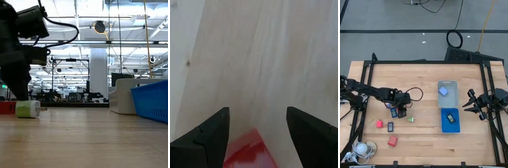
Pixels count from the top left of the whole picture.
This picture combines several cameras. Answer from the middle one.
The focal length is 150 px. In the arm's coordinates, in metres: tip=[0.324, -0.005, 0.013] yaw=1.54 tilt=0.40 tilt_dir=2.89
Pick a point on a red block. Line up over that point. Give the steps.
Red block: at (247, 149)
Where the gripper would land: (253, 109)
Offset right in the picture ≈ -0.005 m
Offset up in the picture ≈ -0.033 m
Picture right, in the arm's axes = (cos(yaw), sin(yaw)) = (cos(1.54), sin(1.54)) = (0.031, 1.000)
Picture up, in the arm's axes = (-sin(yaw), cos(yaw)) = (-1.000, 0.031)
Move = offset right × picture right + offset up × picture up = -0.005 × (0.031, 1.000) + (-0.033) × (-1.000, 0.031) = (0.033, -0.006) m
Goal = tip + move = (0.324, -0.005) + (0.033, -0.006) = (0.357, -0.011) m
Distance to move = √(0.033² + (-0.006)²) = 0.034 m
Lined up to begin with (within 0.02 m)? 0.034 ≥ 0.02, so no
